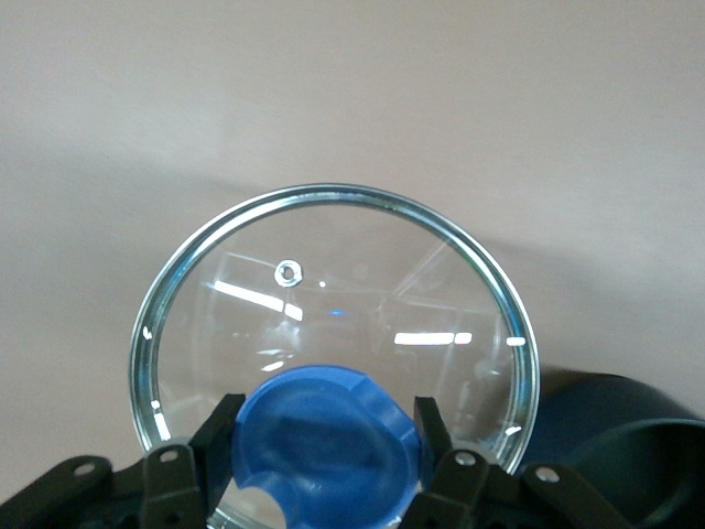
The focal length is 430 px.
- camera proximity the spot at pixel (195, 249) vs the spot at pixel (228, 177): The spot at pixel (195, 249)
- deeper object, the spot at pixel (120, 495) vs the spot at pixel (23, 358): The spot at pixel (23, 358)
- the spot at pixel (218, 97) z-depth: 34.0 centimeters
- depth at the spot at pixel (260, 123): 34.2 centimeters
